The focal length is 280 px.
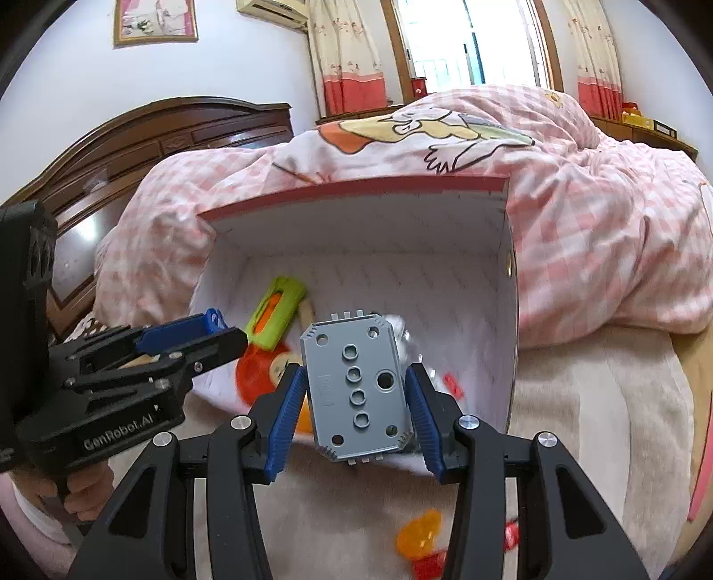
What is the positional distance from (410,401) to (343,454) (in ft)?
0.122

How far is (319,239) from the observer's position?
0.250 metres

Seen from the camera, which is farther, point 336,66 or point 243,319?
point 336,66

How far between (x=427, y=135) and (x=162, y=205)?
1.122ft

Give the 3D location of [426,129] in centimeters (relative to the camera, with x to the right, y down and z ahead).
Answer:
(7.1, -17.3, 23.3)

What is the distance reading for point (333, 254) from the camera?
0.870 ft

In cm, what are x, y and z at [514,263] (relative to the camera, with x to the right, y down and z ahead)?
(9.5, -2.2, 14.4)

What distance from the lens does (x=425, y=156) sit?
219mm

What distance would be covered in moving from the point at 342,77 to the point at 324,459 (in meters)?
2.694

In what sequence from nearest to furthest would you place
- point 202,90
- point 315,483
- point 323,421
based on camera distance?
point 323,421
point 315,483
point 202,90

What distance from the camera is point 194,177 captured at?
0.320m

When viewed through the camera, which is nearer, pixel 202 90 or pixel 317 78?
pixel 202 90

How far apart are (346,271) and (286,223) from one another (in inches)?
2.78

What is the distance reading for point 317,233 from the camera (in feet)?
0.789

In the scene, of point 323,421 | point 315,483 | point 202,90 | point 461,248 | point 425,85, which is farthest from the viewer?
point 425,85

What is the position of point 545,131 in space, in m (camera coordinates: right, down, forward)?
(0.346, -0.308, 0.340)

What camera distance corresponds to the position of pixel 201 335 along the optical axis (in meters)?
0.172

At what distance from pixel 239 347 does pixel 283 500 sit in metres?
0.120

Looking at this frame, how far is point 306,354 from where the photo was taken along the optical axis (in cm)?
12.3

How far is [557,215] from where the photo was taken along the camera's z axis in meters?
0.170

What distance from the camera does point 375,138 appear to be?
0.250 meters

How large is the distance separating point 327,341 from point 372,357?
22mm

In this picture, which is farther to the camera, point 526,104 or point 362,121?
point 526,104
